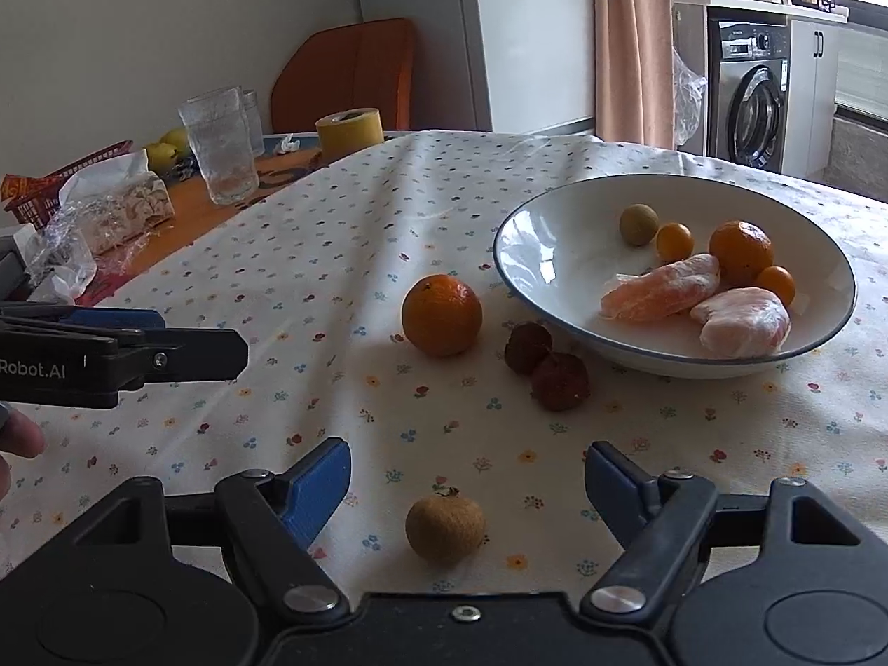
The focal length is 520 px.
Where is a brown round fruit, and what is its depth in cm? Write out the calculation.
Location: (561, 380)
Edges: (531, 382), (589, 382)
Apparent size = 589 − 531 = 58 px
Real size ≈ 2.6 cm
Depth = focal length × real size ÷ apparent size = 520 × 2.6 ÷ 58 = 23.3 cm
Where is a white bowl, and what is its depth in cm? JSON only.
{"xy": [556, 250], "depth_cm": 32.1}
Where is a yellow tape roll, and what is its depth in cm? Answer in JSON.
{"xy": [346, 133], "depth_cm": 58.4}
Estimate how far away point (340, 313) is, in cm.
31.8
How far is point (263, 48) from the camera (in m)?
1.192
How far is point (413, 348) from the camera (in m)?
0.282
